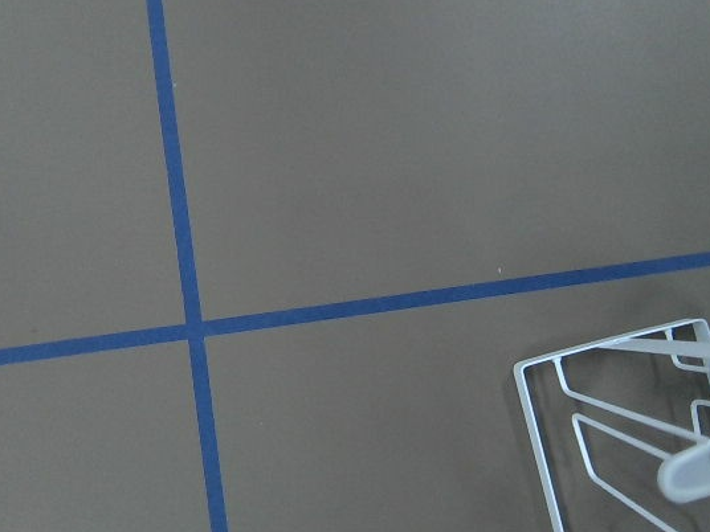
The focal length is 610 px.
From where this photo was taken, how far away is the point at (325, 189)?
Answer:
39.6cm
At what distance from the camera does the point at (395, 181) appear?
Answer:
40.1cm
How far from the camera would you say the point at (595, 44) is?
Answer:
42.2cm
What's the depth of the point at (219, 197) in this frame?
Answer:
39.0cm
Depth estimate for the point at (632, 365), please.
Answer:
40.2cm
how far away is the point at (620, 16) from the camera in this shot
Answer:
42.5cm
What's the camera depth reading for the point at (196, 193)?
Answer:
38.9cm
